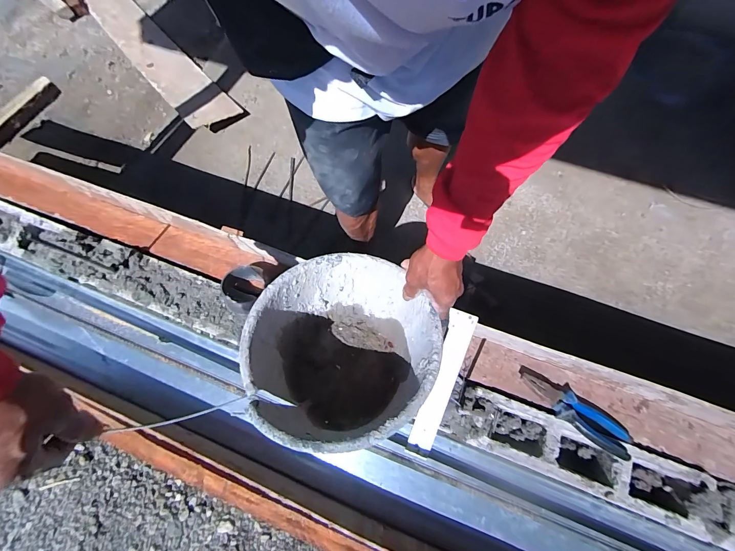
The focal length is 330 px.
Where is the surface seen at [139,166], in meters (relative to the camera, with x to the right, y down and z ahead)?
(-0.898, -0.428, 1.313)

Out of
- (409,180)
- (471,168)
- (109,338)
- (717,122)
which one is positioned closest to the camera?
(471,168)

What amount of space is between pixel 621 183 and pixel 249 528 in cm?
154.5

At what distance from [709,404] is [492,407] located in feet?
1.058

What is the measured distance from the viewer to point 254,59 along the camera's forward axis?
1.374ft

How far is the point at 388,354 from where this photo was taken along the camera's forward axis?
1.969ft

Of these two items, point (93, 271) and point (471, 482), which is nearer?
point (471, 482)

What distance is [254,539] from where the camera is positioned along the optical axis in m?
0.763

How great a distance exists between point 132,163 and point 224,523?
51.53 inches

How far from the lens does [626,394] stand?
597 mm

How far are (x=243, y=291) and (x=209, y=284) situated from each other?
0.069 metres

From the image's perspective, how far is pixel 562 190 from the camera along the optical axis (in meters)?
1.169

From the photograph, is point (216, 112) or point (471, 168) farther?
point (216, 112)

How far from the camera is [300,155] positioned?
1266 millimetres

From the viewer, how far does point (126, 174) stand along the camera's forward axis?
130.4 cm

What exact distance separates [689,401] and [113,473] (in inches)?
47.67

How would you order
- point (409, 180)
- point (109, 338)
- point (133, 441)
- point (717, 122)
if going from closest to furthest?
point (133, 441), point (109, 338), point (409, 180), point (717, 122)

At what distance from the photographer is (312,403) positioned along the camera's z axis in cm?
55.2

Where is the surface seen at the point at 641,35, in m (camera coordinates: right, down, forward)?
(0.192, -0.168, 0.234)

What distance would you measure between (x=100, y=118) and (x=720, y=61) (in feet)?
8.417

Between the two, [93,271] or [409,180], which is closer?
[93,271]

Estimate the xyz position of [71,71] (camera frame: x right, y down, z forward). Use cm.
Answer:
(-133.7, -92.0, 150.9)

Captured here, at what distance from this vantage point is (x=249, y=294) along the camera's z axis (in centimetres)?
66.2
